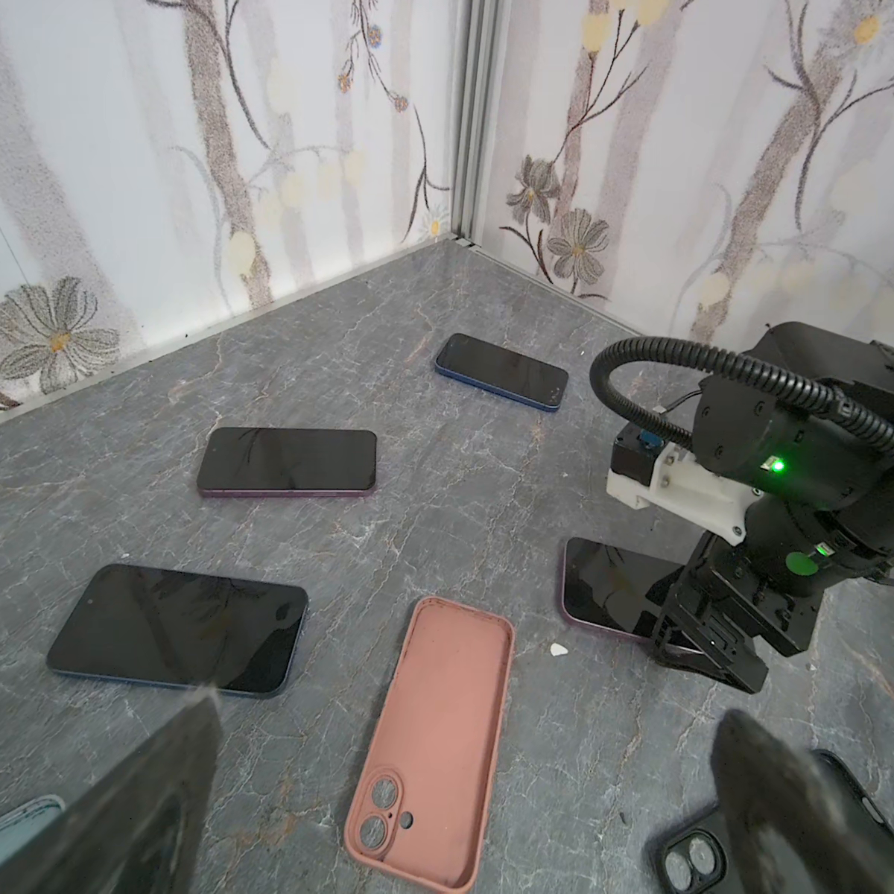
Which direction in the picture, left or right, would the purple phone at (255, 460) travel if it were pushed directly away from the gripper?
left
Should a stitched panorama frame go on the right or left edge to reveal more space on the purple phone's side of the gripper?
left
